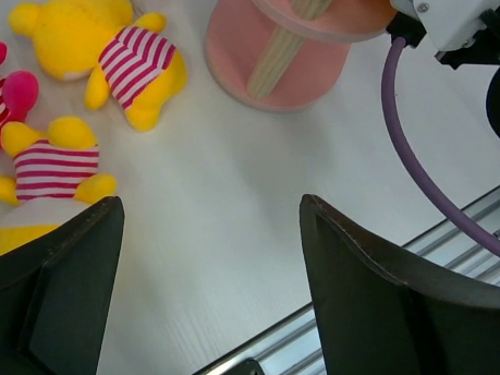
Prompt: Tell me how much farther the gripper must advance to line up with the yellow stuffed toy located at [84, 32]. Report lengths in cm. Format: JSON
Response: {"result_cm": 30.2}

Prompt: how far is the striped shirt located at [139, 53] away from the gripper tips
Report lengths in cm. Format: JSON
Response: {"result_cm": 32.8}

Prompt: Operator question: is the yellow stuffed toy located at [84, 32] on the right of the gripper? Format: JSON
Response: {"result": false}

